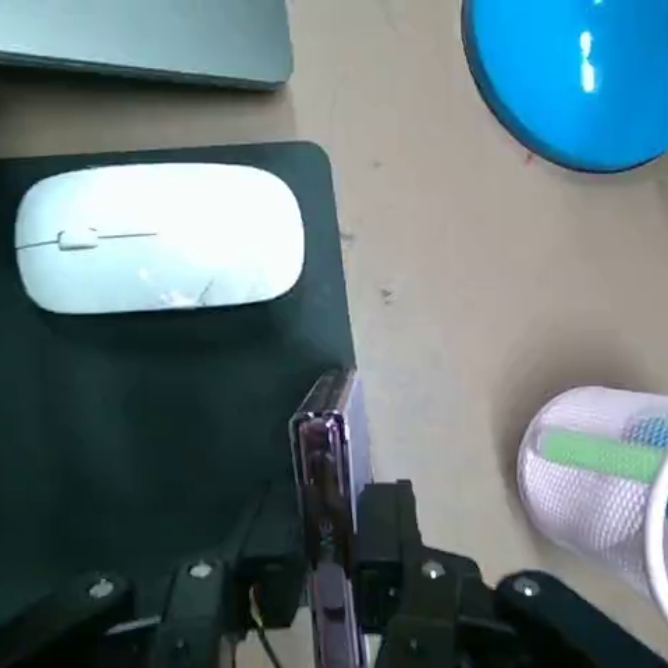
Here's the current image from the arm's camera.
Input: What width must the gripper clear to close on the white mouse?
Output: Approximately 5.6 cm
Input: Tell me the actual length of the white mouse.
Output: Approximately 11.1 cm
Input: Which one is closer to the lens, the white mouse or the blue desk lamp, in this image?
Output: The white mouse
Input: Please report the distance between the lens and the silver laptop.
Output: Approximately 20.6 cm
